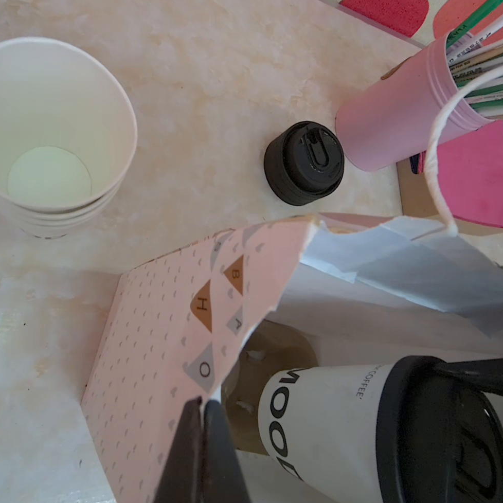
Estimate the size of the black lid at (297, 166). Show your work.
Physical size ≈ 9.2 cm
Edges: (268, 181), (340, 145)
Size in pixels = √((340 − 268)² + (181 − 145)²) = 80 px
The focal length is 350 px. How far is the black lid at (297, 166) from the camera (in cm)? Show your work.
Depth = focal length × physical size / size in pixels = 350 × 9.2 / 80 = 40.2 cm
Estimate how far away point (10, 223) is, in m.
0.300
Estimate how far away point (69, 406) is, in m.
0.291
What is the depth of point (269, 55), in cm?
47.1
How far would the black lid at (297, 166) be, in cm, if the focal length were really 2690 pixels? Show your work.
Depth = focal length × physical size / size in pixels = 2690 × 9.2 / 80 = 309.3 cm
